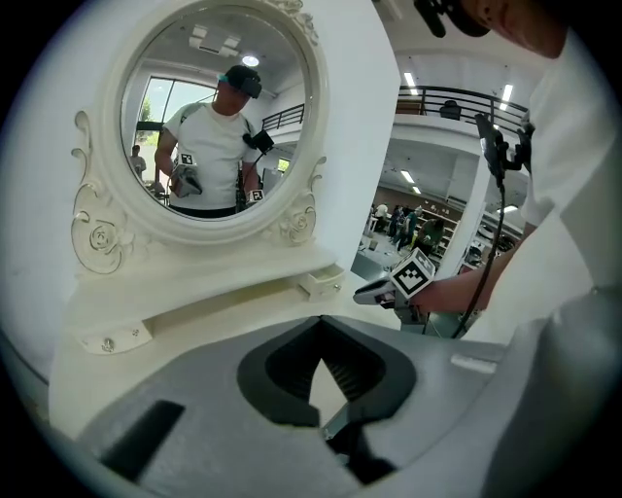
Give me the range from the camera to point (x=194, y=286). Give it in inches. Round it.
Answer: roughly 10 inches
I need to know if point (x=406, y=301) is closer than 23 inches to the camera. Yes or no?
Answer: yes
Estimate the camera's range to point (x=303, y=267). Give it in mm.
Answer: roughly 417 millimetres
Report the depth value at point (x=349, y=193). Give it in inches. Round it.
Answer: roughly 27 inches
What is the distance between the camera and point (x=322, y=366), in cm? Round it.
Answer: roughly 25 centimetres
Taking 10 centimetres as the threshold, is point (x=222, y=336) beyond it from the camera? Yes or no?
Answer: yes
